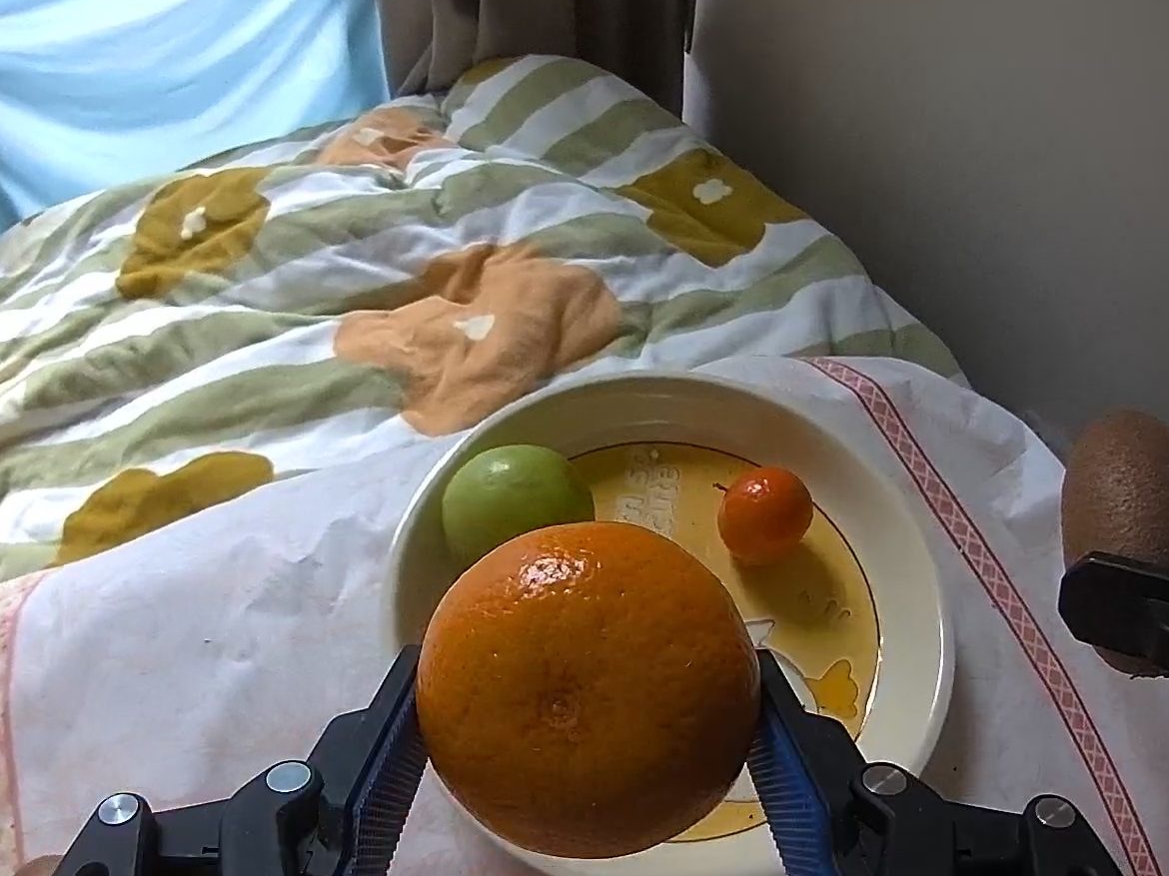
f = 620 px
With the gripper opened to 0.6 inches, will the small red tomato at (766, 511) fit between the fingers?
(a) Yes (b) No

(b)

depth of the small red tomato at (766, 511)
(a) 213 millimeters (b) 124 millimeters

(a)

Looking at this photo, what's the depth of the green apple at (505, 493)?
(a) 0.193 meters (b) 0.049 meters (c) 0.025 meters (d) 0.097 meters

(a)

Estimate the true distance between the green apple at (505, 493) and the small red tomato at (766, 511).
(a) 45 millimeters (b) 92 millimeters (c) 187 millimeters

(b)

